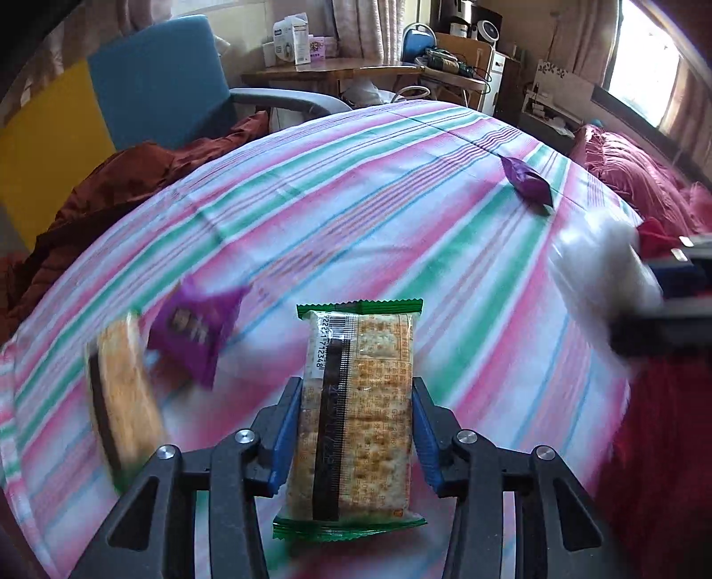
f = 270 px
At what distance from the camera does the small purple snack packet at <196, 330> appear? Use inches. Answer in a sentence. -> The estimated depth of the small purple snack packet at <196, 330> from the camera is 4.4in.
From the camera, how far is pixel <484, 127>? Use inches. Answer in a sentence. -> Pixel <484, 127> has a depth from the camera of 13.7in.
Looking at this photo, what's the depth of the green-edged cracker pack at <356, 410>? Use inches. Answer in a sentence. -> The estimated depth of the green-edged cracker pack at <356, 410> from the camera is 3.8in.
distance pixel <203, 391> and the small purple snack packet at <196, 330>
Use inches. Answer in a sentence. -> Going straight from pixel <203, 391> to the small purple snack packet at <196, 330> covers 1.4in.
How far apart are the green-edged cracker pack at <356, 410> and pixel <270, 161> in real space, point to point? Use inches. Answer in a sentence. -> Pixel <270, 161> lies at a distance from the green-edged cracker pack at <356, 410> of about 10.2in.
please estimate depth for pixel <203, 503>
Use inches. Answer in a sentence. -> The distance from the camera to pixel <203, 503> is 3.6in.
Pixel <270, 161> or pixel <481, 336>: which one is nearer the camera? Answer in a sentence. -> Comparing pixel <270, 161> with pixel <481, 336>, the nearer to the camera is pixel <481, 336>.
